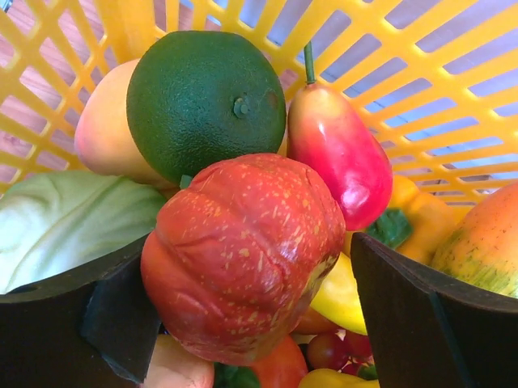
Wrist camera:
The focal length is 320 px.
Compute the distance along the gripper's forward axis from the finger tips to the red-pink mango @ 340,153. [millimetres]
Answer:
31
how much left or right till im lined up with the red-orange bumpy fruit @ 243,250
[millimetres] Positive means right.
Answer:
-4
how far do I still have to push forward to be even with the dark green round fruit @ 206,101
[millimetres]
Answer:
25
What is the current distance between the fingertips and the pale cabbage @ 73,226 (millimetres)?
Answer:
78
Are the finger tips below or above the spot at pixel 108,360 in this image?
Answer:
Above.
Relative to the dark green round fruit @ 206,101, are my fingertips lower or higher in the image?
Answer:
Lower.
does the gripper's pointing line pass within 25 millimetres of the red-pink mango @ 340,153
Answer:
No.
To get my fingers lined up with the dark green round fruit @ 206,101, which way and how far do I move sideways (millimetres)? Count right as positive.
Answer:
-22
